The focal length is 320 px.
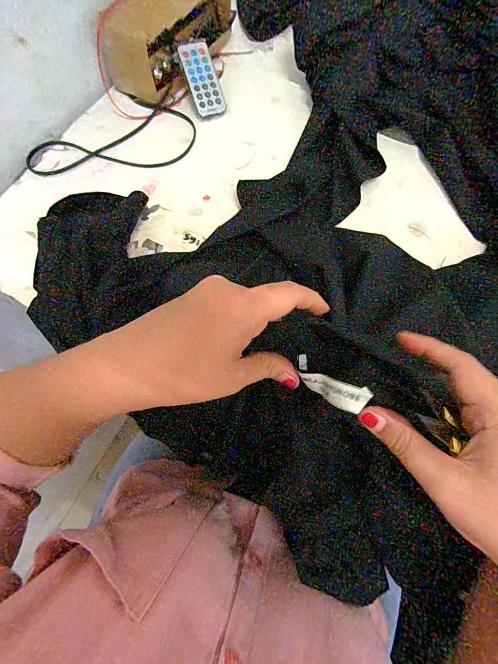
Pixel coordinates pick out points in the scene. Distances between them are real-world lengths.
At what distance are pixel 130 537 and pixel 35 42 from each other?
490 millimetres

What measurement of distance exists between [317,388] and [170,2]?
0.477 metres

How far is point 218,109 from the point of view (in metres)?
0.421

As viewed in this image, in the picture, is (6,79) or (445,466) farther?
(6,79)

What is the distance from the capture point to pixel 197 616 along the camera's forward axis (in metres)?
0.199

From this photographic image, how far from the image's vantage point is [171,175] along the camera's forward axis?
0.395 meters

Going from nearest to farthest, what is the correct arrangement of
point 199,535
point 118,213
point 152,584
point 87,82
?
point 152,584
point 199,535
point 118,213
point 87,82

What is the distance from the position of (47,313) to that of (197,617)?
285 millimetres

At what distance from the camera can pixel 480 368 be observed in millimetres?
181

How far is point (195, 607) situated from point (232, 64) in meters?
0.605

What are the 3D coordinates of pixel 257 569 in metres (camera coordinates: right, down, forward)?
(0.007, 0.193, 0.262)

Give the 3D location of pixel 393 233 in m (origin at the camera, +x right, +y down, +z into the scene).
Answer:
(0.163, -0.111, 0.363)

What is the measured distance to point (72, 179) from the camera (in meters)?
0.384

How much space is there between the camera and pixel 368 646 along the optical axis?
0.216m

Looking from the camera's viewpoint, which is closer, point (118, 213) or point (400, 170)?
point (118, 213)

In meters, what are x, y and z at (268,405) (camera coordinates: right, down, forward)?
(0.021, 0.079, 0.345)

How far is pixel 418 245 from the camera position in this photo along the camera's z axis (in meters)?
0.356

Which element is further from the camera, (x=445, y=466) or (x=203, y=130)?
(x=203, y=130)

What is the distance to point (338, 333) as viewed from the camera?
0.368 metres

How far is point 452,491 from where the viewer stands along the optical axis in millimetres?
167

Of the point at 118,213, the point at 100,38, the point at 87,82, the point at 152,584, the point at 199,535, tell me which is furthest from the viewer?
the point at 87,82

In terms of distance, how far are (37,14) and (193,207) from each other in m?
0.244

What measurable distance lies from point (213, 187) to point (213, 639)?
0.407 metres
